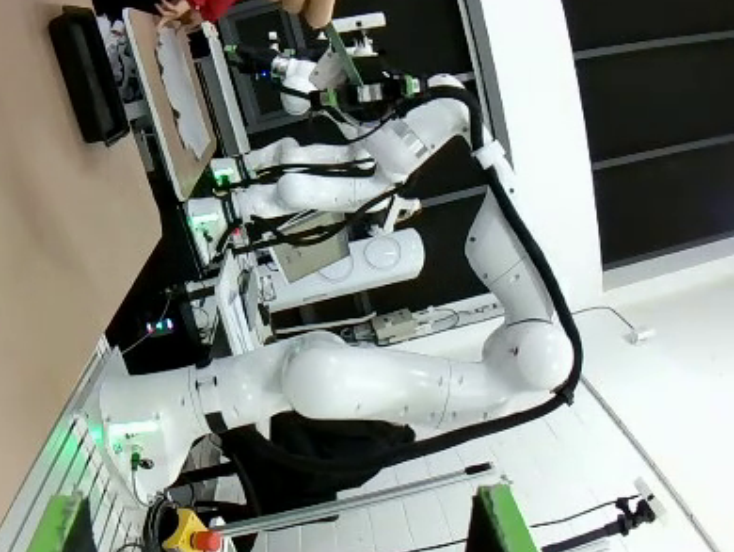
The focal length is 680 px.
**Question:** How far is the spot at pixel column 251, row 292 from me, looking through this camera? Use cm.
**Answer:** 267.5 centimetres

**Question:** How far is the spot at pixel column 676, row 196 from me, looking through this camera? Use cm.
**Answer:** 539.2 centimetres

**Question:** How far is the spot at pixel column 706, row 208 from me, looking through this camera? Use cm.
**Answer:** 545.9 centimetres

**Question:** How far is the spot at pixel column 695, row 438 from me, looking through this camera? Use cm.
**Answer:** 351.2 centimetres

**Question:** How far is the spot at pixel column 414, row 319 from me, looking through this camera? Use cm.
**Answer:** 550.0 centimetres

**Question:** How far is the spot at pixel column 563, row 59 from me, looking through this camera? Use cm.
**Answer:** 476.2 centimetres

